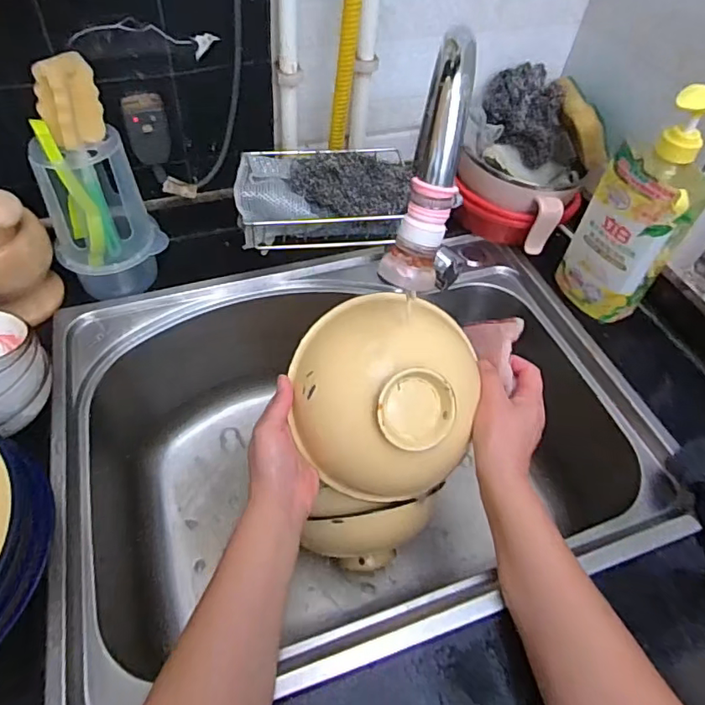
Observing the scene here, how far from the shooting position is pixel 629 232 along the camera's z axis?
0.554 meters

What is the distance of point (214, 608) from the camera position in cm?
39.2

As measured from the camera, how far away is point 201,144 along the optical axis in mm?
607

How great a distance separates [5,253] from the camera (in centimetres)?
50.8

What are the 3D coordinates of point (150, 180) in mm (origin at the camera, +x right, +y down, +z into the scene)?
(-236, -202, 589)

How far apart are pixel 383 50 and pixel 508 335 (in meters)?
0.358

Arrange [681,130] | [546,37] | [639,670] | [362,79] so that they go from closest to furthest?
[639,670] → [681,130] → [362,79] → [546,37]

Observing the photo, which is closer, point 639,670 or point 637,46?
point 639,670

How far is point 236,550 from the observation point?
1.367ft

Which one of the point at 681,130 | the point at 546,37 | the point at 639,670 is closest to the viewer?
the point at 639,670

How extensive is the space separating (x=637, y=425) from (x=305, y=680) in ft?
1.306

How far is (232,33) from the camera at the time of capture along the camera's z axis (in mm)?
512

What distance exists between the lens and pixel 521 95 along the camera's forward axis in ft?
2.114

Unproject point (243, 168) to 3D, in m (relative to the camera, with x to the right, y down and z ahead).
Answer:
(-0.112, -0.190, 0.519)

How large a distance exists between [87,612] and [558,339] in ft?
1.781

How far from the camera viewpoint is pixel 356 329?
476 mm

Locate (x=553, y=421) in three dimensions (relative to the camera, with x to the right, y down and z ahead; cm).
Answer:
(25.0, 8.0, 69.7)

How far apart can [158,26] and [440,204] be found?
372mm

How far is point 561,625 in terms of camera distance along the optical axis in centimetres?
40.4

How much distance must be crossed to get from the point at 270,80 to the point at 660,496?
1.927ft

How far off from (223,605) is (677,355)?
0.560 metres

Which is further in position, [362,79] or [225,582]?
[362,79]

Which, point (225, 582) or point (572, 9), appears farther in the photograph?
point (572, 9)
